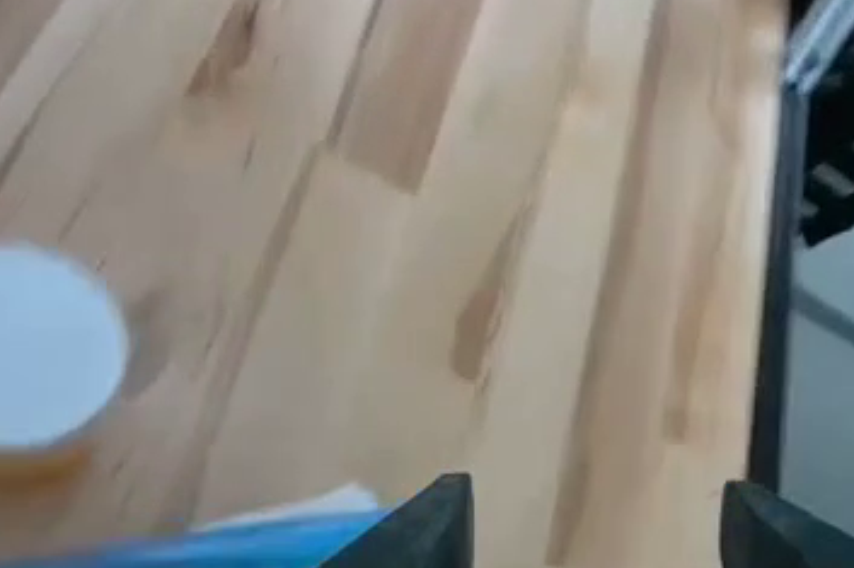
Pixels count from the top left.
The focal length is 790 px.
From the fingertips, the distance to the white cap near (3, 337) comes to 13.7 centimeters.
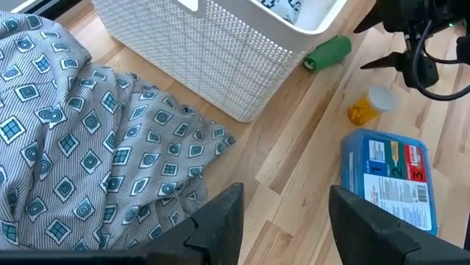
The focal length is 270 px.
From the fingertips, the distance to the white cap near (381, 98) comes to 36.0 centimeters.
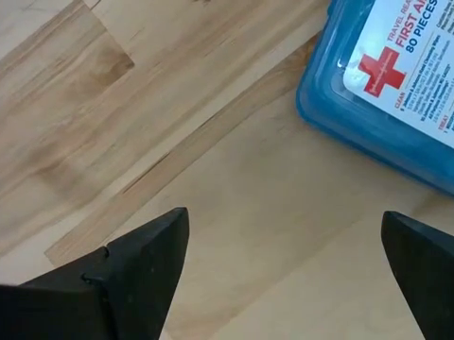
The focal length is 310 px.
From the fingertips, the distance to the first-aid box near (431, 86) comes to 7.6 centimeters.
